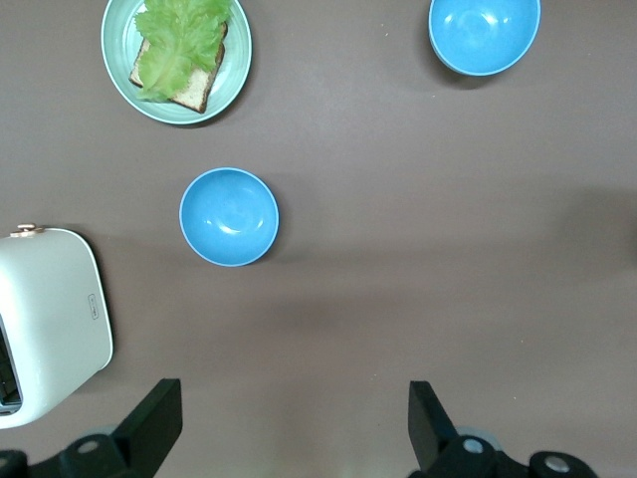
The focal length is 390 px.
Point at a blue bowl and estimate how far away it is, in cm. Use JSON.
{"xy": [229, 211], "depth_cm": 56.1}
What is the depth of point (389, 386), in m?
0.622
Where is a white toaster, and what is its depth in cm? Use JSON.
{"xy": [56, 338], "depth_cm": 48.5}
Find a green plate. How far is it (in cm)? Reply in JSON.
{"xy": [122, 39], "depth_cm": 51.6}
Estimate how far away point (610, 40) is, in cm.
51.7
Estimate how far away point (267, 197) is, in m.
0.541
